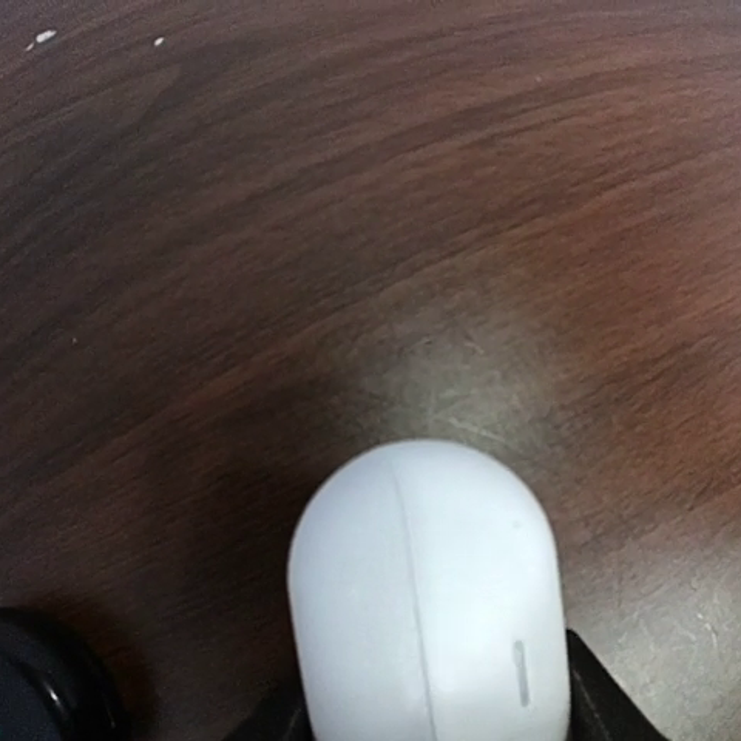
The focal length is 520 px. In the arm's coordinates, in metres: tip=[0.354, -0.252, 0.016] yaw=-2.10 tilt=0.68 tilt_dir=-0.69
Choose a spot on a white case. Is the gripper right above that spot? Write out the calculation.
White case: pixel (426, 595)
Spot straight below the gripper: (448, 655)
Error right in the picture ≈ -0.007 m
Error up in the picture ≈ 0.017 m
Picture right, in the arm's axes = (cos(yaw), sin(yaw)) = (cos(-2.10), sin(-2.10)) = (-0.505, -0.863)
Picture up, in the arm's axes = (-sin(yaw), cos(yaw)) = (0.863, -0.505)
Move = error right × picture right + error up × picture up = -0.007 × (-0.505, -0.863) + 0.017 × (0.863, -0.505) = (0.018, -0.003) m
New position = tip + move = (0.354, -0.252) + (0.018, -0.003) = (0.372, -0.255) m
Distance to move = √(0.018² + (-0.003)²) = 0.018 m
Lined up (within 0.02 m)? 0.018 < 0.02, so yes
